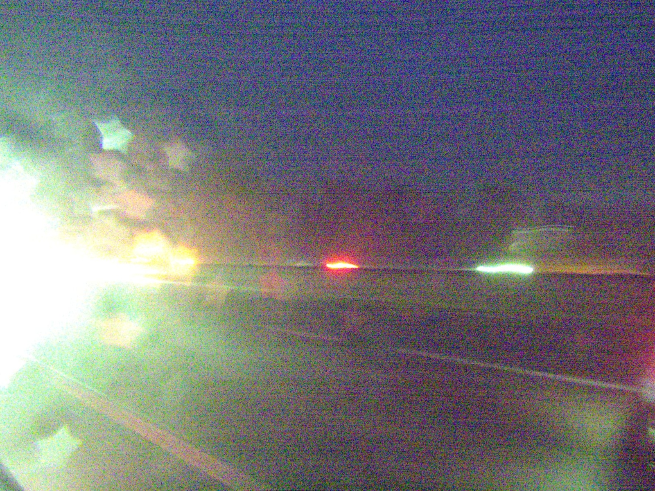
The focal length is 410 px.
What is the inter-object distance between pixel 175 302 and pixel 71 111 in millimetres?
11241

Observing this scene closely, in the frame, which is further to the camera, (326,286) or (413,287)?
(326,286)

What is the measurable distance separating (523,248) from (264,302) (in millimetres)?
9196

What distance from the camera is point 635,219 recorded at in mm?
18940

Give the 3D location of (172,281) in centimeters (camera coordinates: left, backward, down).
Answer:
(702, -1804, 158)

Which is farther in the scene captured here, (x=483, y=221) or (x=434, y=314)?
(x=483, y=221)

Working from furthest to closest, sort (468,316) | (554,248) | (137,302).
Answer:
1. (137,302)
2. (468,316)
3. (554,248)

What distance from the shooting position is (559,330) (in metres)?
9.05

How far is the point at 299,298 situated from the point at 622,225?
51.1 ft

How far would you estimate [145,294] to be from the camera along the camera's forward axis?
1400 centimetres

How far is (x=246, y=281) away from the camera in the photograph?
1516cm

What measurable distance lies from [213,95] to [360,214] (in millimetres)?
71236

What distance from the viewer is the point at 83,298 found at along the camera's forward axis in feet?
42.5

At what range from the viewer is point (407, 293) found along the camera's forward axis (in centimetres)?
1112

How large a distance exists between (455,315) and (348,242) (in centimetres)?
6301

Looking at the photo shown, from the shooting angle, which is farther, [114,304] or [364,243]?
[364,243]

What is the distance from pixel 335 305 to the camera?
1098 cm

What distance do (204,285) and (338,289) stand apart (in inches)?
264

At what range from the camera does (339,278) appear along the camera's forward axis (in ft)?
41.2

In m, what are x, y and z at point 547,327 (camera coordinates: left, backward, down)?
(-3.98, -7.74, 1.46)

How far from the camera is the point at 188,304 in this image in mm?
11313

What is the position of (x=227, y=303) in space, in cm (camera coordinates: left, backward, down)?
(285, -1146, 161)

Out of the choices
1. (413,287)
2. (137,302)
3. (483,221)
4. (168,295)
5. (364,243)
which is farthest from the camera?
(364,243)
